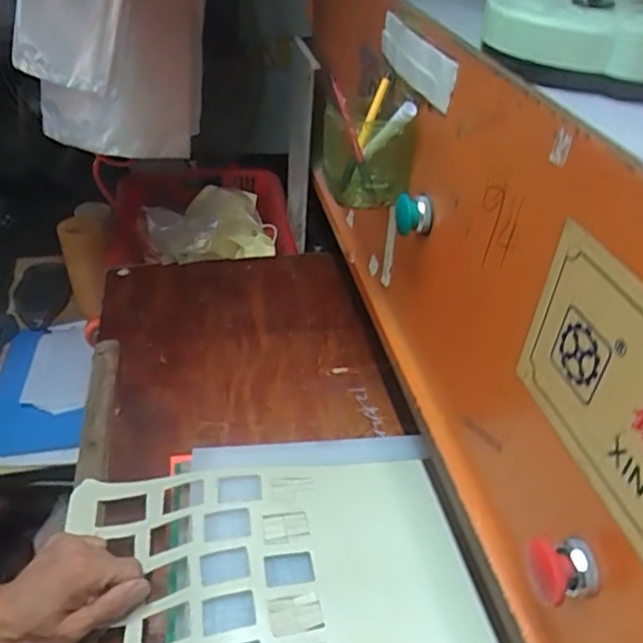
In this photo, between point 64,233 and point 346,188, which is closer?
point 346,188

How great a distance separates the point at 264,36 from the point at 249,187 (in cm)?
35.2

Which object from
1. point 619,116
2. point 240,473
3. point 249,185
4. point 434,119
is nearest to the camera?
point 619,116

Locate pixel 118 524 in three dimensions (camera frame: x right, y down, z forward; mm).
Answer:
(-195, 195, 571)

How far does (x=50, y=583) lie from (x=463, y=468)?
1.147 ft

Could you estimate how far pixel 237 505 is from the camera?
575 millimetres

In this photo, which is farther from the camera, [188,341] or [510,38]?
[188,341]

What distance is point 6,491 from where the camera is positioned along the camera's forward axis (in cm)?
134.8

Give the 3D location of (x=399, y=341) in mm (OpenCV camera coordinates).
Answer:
(84, 22, 641)

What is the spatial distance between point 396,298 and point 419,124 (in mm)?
190

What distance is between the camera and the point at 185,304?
91.6 centimetres

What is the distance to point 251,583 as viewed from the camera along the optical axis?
0.509 meters

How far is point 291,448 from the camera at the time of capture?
2.085 ft

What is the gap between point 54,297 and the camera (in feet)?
4.217

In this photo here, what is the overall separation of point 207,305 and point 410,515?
48.0cm

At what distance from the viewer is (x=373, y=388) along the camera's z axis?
2.566 feet

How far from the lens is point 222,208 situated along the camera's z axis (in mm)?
1278

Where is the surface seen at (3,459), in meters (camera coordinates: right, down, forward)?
(-0.489, 0.213, 0.918)

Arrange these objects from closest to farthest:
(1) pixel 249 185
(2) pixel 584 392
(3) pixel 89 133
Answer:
(2) pixel 584 392, (3) pixel 89 133, (1) pixel 249 185

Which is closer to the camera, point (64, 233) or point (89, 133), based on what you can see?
point (89, 133)

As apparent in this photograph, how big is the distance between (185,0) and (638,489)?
2.590 ft

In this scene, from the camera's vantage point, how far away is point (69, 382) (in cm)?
103.4

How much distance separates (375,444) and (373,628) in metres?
0.198
